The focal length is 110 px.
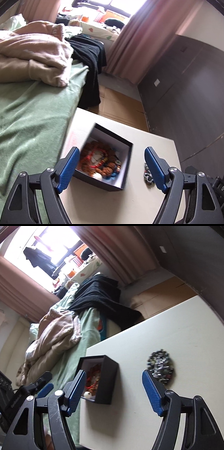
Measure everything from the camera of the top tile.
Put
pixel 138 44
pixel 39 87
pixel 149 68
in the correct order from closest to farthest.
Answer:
1. pixel 39 87
2. pixel 138 44
3. pixel 149 68

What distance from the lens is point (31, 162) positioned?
0.503 feet

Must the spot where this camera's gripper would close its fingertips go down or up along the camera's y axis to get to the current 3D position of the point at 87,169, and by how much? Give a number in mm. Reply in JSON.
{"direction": "down", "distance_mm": 68}

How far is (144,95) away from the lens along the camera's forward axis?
1453mm

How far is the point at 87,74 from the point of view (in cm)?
59.7

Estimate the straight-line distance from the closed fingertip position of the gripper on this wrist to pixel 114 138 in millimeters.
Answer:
112

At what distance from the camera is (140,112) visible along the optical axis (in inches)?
50.58

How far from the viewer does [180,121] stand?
0.757 metres

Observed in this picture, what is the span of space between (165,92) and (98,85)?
748mm

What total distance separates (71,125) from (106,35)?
4.871 ft

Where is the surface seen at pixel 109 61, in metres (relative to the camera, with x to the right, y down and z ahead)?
(-0.032, -0.721, 1.391)

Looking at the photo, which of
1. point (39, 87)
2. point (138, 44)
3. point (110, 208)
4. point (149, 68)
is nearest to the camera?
point (110, 208)

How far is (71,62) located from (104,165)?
1.522 feet

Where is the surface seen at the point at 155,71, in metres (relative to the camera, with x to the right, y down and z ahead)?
(0.625, -0.598, 1.367)

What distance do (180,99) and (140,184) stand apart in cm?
87.3

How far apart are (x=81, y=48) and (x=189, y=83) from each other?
3.029ft

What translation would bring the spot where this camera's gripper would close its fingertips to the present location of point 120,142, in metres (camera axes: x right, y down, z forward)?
(0.020, 0.027, 0.113)

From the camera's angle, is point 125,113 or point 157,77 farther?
point 157,77

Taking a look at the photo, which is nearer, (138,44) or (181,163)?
(181,163)

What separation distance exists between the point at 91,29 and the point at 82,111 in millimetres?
1456

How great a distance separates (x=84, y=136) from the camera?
0.839 feet

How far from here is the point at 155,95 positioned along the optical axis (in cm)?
121.0

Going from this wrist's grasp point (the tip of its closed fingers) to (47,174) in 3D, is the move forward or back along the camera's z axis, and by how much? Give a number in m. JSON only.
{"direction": "back", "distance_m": 0.067}

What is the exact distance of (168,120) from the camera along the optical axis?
89.6cm

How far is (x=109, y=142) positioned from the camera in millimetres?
247

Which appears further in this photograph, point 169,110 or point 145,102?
point 145,102

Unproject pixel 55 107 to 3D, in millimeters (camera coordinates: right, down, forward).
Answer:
(-164, -15, 275)
